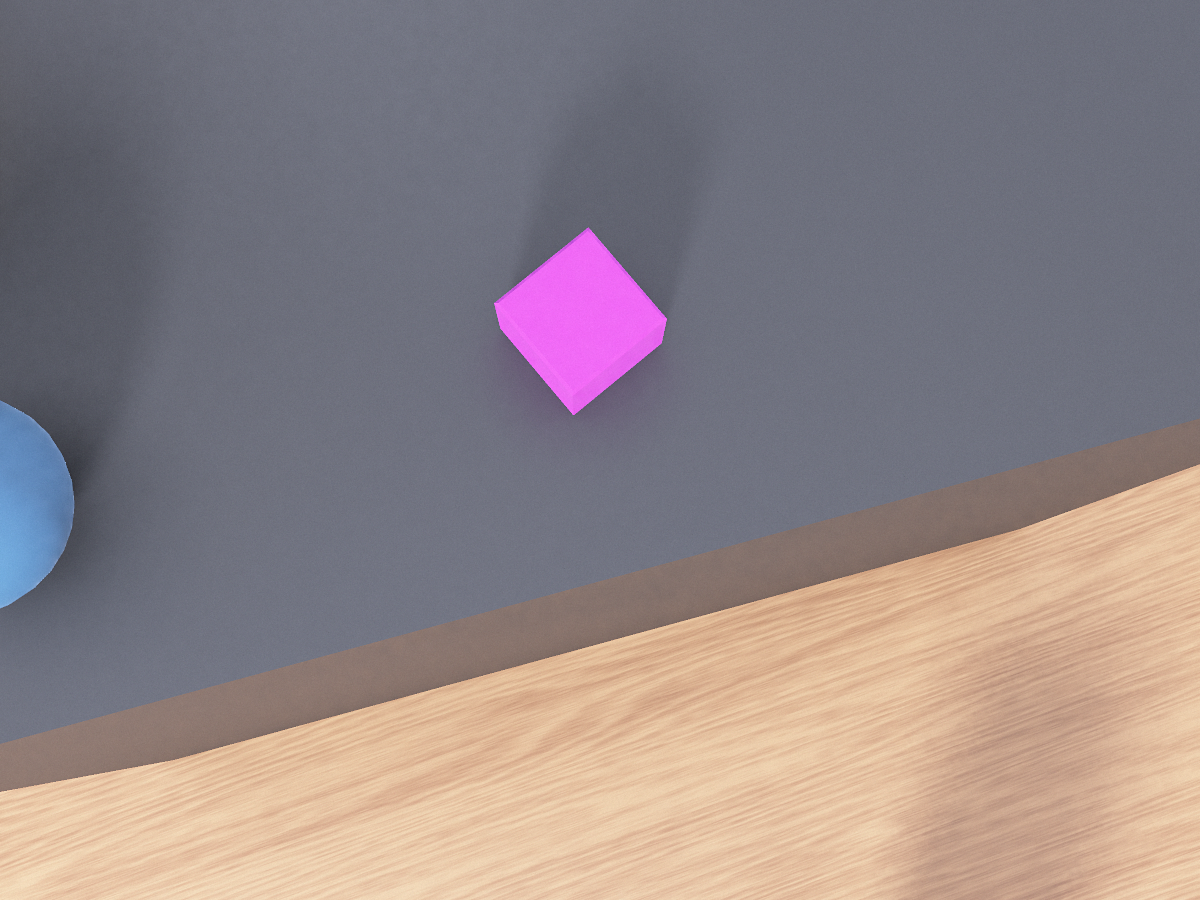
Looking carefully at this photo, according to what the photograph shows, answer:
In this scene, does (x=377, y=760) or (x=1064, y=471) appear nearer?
(x=1064, y=471)

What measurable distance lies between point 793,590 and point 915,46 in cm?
50.8

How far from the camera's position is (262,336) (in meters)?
0.307

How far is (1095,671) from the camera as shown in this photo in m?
0.806

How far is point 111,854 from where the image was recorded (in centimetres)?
79.0

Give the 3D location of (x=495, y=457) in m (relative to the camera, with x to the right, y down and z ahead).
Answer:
(-0.020, 0.001, 0.304)

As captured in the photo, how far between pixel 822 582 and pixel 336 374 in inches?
20.68

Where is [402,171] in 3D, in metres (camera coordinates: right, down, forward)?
(-0.039, -0.054, 0.312)

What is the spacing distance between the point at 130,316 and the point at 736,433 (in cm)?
11.9

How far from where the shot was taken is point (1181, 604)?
2.660ft

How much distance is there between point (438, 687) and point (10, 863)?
0.746ft

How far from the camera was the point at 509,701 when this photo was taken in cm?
80.2

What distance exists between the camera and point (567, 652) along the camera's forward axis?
802 millimetres

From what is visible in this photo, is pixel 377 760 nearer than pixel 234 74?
No

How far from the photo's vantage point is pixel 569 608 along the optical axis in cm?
37.1

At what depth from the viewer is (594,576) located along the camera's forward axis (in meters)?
0.301

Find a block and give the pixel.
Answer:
(580, 321)

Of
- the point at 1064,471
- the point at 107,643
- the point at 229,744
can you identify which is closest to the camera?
the point at 107,643
